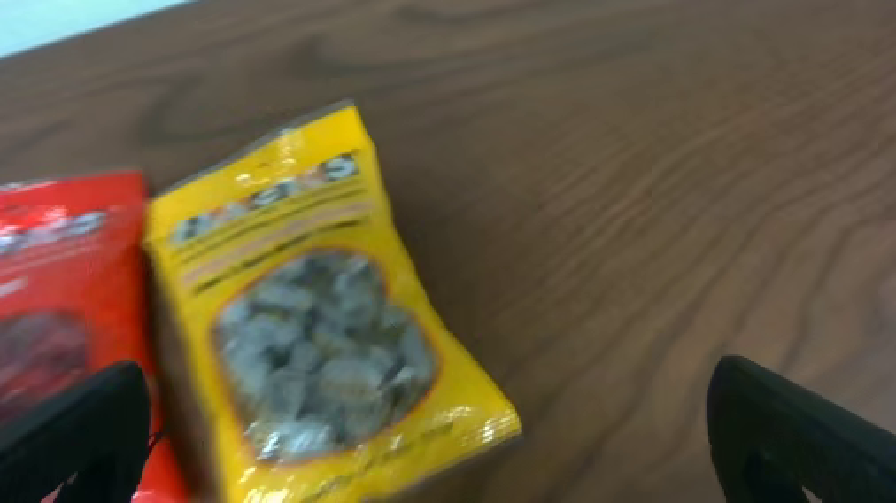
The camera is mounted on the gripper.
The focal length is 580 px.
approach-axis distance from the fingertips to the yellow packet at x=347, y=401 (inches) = 3.7
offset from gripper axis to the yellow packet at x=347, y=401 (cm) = 2.8 left, then 9.2 down
